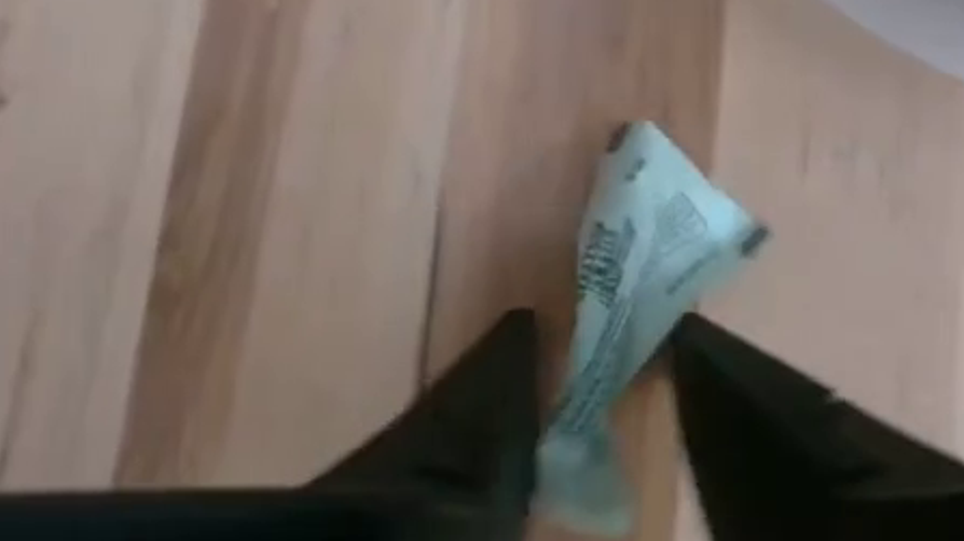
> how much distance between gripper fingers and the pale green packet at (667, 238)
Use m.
0.018 m.
